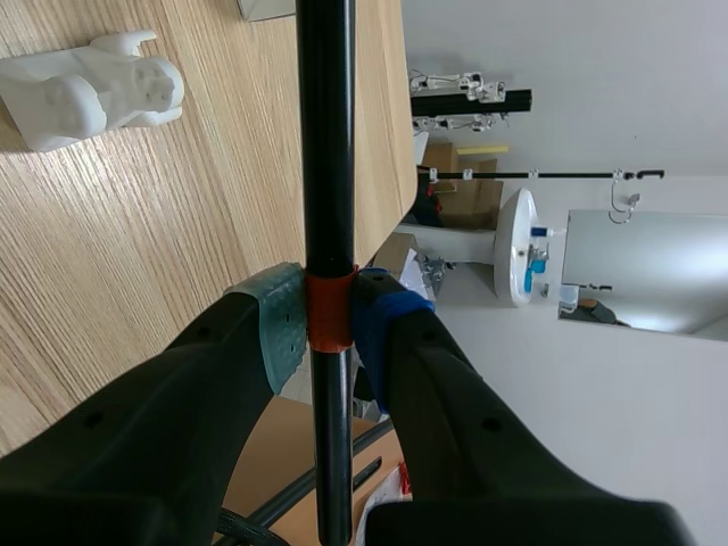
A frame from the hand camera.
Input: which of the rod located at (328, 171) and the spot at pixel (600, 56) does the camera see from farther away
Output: spot at pixel (600, 56)
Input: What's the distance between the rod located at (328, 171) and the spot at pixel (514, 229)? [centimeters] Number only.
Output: 201.3
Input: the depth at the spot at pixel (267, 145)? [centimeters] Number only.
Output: 36.1
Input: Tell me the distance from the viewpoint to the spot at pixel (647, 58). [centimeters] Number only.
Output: 152.9
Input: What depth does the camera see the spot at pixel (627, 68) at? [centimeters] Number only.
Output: 159.0
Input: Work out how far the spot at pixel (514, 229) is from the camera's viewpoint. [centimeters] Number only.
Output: 200.5
